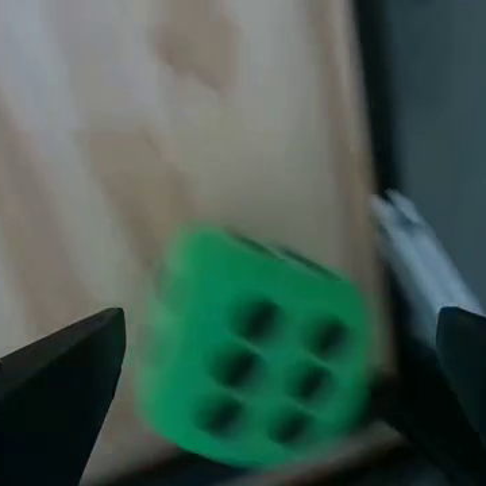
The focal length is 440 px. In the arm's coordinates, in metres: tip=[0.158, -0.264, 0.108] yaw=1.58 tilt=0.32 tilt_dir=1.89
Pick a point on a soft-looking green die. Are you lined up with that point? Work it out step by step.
Soft-looking green die: pixel (255, 354)
Where the gripper would land: (235, 271)
Error right in the picture ≈ 0.006 m
Error up in the picture ≈ -0.030 m
Picture right, in the arm's axes = (cos(yaw), sin(yaw)) = (cos(1.58), sin(1.58)) = (-0.009, 1.000)
Picture up, in the arm's axes = (-sin(yaw), cos(yaw)) = (-1.000, -0.009)
Move = error right × picture right + error up × picture up = 0.006 × (-0.009, 1.000) + (-0.030) × (-1.000, -0.009) = (0.030, 0.006) m
Goal = tip + move = (0.158, -0.264) + (0.030, 0.006) = (0.188, -0.258) m
Distance to move = √(0.030² + 0.006²) = 0.031 m
Lined up (within 0.02 m)? 0.031 ≥ 0.02, so no
